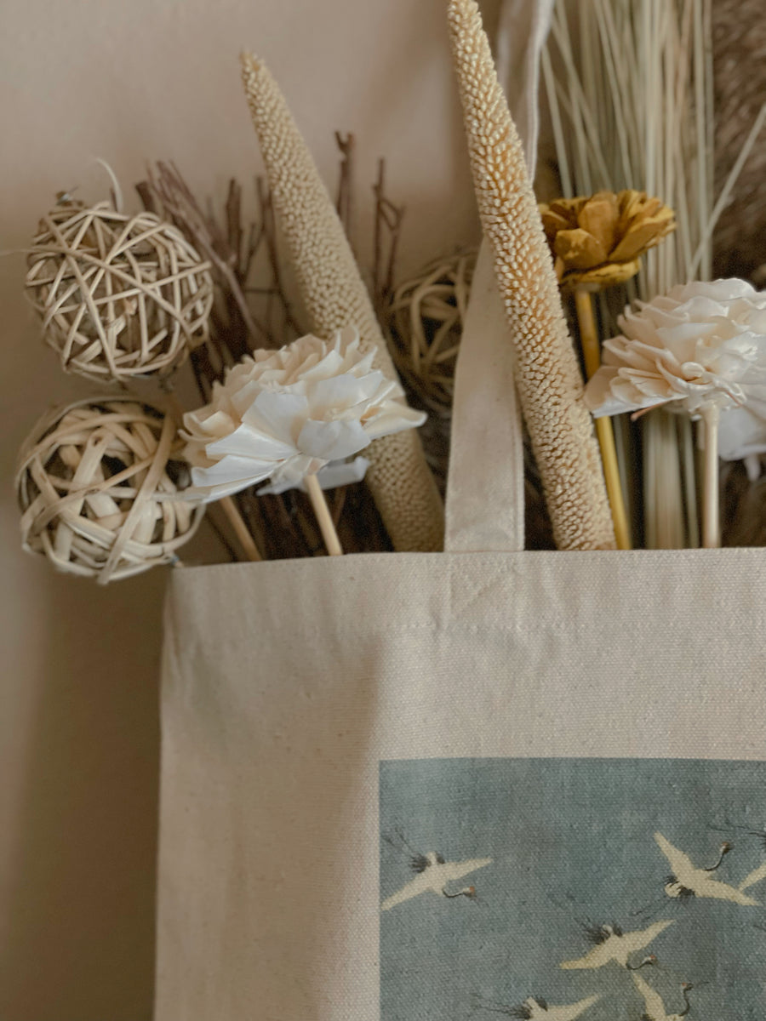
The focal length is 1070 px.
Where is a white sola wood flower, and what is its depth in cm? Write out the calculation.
Pixel: (292, 414)
Endpoints: (185, 455), (392, 379)
Size in the image = √((392 - 185)² + (455 - 379)²) = 221 px
True size ≈ 7.0 cm
Depth = focal length · true size / size in the image = 1070 · 7.0 / 221 = 33.9 cm
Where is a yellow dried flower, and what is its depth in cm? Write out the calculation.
Pixel: (603, 236)
Endpoints: (552, 252), (672, 213)
Size in the image = √((672 - 552)² + (252 - 213)²) = 126 px
True size ≈ 4.3 cm
Depth = focal length · true size / size in the image = 1070 · 4.3 / 126 = 36.5 cm
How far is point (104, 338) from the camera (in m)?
0.362
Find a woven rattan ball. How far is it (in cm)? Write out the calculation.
Pixel: (104, 489)
Endpoints: (76, 403), (133, 573)
Size in the image = √((133 - 76)² + (573 - 403)²) = 179 px
True size ≈ 6.2 cm
Depth = focal length · true size / size in the image = 1070 · 6.2 / 179 = 37.1 cm
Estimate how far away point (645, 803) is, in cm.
34.9
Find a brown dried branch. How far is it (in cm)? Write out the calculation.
Pixel: (381, 233)
Endpoints: (379, 312), (385, 162)
Size in the image = √((385 - 379)² + (312 - 162)²) = 150 px
True size ≈ 6.4 cm
Depth = focal length · true size / size in the image = 1070 · 6.4 / 150 = 45.7 cm
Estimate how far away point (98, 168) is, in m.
0.462
